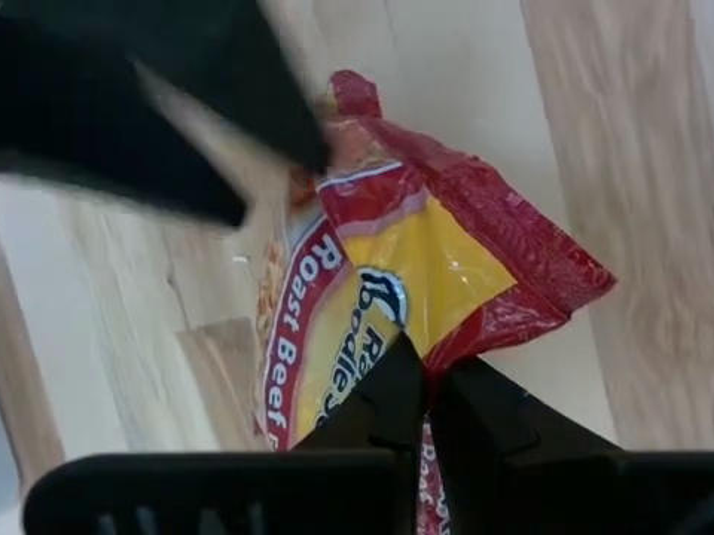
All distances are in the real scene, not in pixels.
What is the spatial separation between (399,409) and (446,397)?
0.016 m

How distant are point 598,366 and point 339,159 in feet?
0.401

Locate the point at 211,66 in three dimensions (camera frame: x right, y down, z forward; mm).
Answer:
(-26, -36, 88)

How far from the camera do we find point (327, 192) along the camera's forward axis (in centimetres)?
11.1

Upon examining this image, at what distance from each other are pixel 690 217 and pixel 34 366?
32.5 cm

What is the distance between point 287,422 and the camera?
12.9cm

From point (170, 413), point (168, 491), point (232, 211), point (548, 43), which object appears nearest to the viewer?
point (168, 491)

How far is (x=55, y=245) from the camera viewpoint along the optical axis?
0.869 feet

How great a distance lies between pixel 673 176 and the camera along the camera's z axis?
0.506ft

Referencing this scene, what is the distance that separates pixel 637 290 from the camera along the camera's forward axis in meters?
0.161

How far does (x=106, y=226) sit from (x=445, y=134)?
17.8 cm

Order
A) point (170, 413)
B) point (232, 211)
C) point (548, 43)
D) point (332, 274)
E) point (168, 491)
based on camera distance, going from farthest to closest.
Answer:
point (170, 413) → point (548, 43) → point (232, 211) → point (332, 274) → point (168, 491)

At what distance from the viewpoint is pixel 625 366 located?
164 mm

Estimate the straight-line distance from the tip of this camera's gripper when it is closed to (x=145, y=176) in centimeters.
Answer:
8.4

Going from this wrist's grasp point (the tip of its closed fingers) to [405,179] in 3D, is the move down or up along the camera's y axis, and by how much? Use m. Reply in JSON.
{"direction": "up", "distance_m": 0.039}

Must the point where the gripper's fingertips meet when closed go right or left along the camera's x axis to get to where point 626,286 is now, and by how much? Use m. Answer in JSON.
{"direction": "right", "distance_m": 0.078}

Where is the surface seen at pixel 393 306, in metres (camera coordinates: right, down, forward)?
(0.008, 0.008, 0.098)

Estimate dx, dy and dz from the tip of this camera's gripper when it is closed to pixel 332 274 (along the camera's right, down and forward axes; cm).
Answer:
(-2.1, -1.8, 0.7)

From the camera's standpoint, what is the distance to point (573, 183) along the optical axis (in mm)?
166

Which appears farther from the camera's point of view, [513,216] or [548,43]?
[548,43]

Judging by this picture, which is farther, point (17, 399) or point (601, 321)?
point (17, 399)

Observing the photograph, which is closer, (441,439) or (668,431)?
(441,439)

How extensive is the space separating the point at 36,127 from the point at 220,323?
13.0cm

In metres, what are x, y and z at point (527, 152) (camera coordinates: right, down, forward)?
(0.062, -0.042, 0.171)

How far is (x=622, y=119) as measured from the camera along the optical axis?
159 mm

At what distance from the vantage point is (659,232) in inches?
6.18

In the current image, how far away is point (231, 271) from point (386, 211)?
13.7cm
